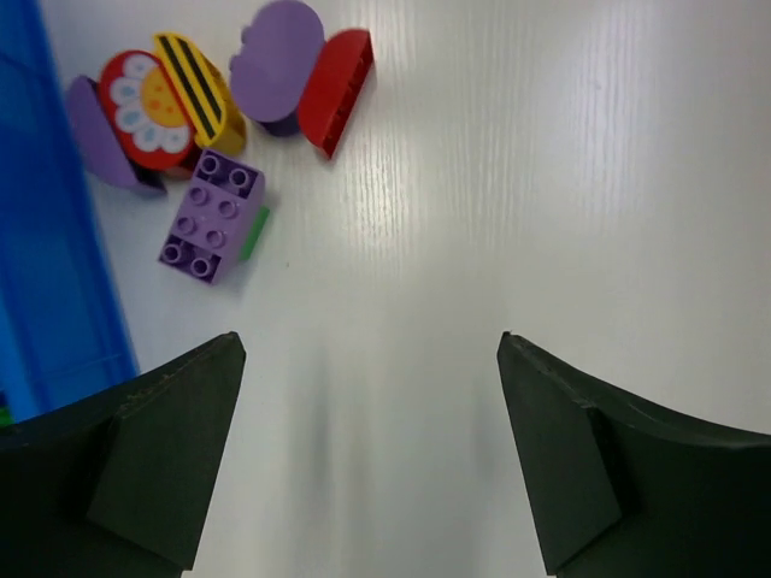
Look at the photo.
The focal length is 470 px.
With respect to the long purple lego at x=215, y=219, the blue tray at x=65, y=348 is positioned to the left in the frame.
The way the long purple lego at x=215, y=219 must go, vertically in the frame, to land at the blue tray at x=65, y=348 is down.
